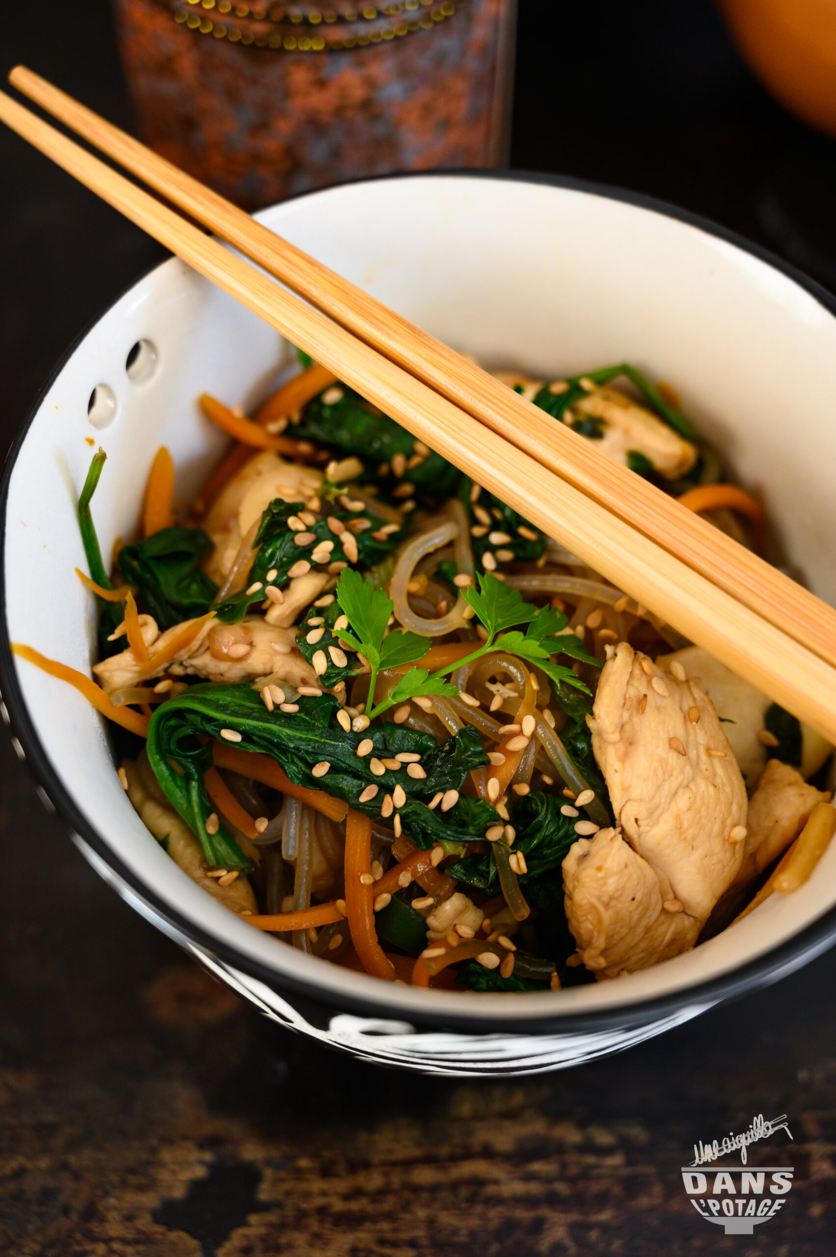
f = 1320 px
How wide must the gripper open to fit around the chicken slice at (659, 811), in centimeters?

I'd put it at 2.5 cm.

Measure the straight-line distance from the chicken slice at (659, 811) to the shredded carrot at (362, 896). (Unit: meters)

I get 0.045 m.

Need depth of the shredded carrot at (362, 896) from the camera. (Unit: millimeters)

It's about 194 mm away.

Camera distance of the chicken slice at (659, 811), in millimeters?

It's 193 mm away.

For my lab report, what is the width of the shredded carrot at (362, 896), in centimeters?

roughly 0.4 cm

